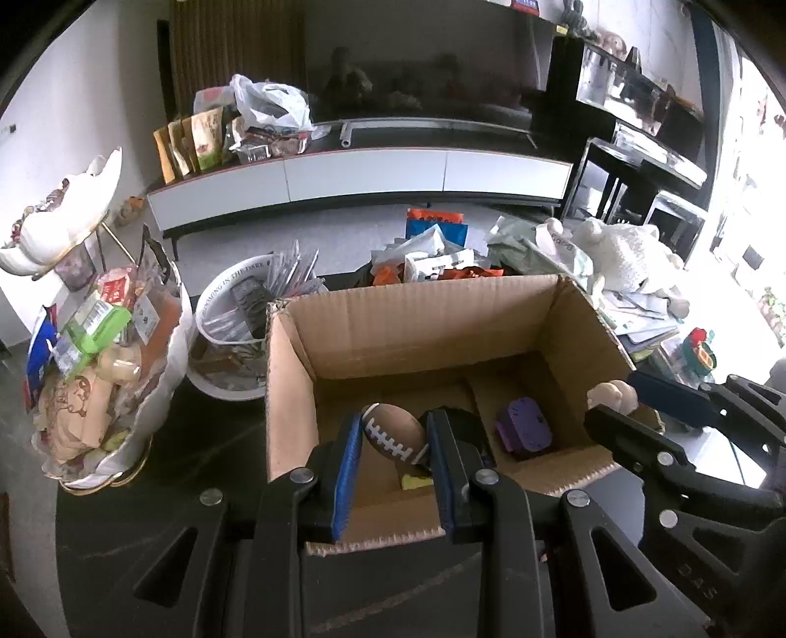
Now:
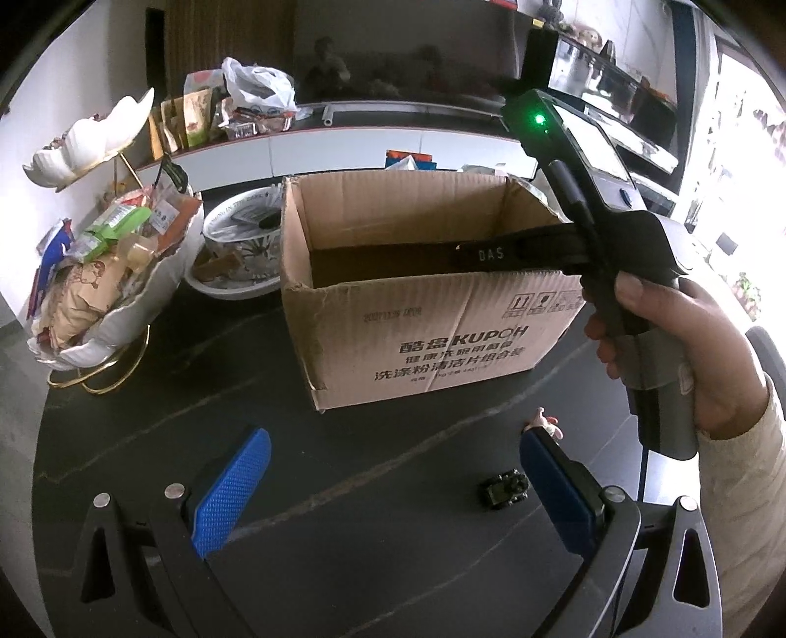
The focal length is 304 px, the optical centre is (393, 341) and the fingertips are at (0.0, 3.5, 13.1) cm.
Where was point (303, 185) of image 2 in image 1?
[296, 311]
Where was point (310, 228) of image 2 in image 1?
[310, 357]
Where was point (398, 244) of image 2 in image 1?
[421, 371]
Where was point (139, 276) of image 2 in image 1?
[129, 391]
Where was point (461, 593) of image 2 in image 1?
out of view
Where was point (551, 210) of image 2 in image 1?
[611, 332]
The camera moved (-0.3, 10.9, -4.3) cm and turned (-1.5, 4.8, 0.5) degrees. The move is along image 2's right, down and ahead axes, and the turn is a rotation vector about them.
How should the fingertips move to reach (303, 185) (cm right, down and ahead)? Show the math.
Match in image 1: (296, 311)
Lens distortion: too large to triangulate
Estimated depth ~ 22.8 cm
Right of the camera ~ -7.7 cm
Down from the camera ~ -13.4 cm
From the fingertips = (right, down, depth) - fingertips = (-7.7, -13.4, 22.8) - (0.0, 3.5, 13.1) = (-7.7, -16.9, 9.7) cm
If I closed now, would that point be between the fingertips? no
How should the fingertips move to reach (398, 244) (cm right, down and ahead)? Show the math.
Match in image 1: (421, 371)
Lens distortion: small
Without the rotation = (421, 371) rotated by (1.5, -4.8, -0.5) degrees = (396, 363)
Parallax in y = 363 - 244 = 119 px
Pixels from centre = 363 - 341 = 22 px
Depth = (focal length * move down - pixels from centre * move ahead) / parallax = (304 * 10.9 - 22 * (-4.3)) / 119 = (3313.6 - (-94.6)) / 119 = 3408.2 / 119 = 28.6 cm
Right of the camera ~ 0.4 cm
Down from the camera ~ -9.4 cm
From the fingertips = (right, down, depth) - fingertips = (0.4, -9.4, 28.6) - (0.0, 3.5, 13.1) = (0.4, -12.9, 15.5) cm
If I closed now, would that point be between the fingertips? no
